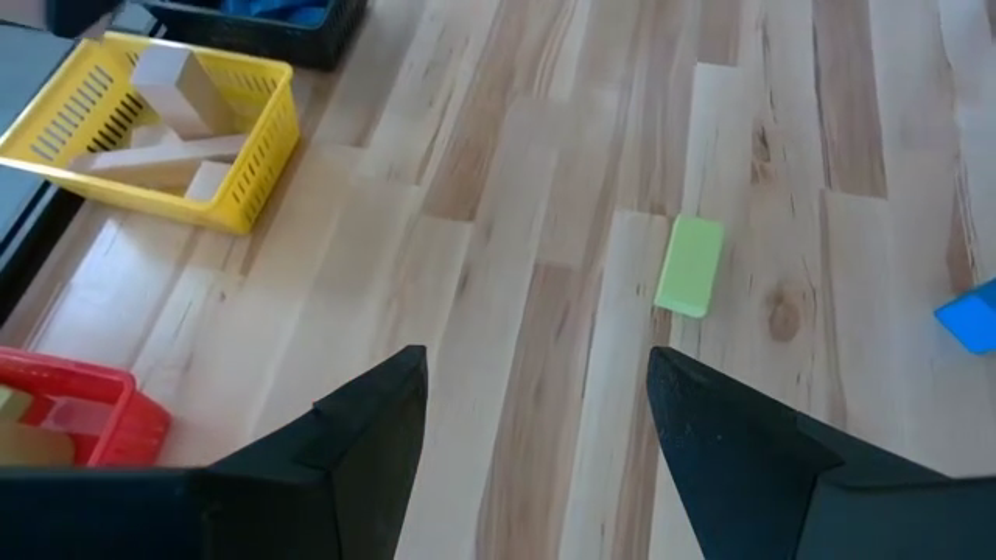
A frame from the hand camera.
If you push the yellow bin at column 81, row 115 toward the centre of the photo, on which side of it are you, left or right?
Left
In a left-right flipped copy of this image, is the green block at column 682, row 288 to the right or left of the gripper?
Left
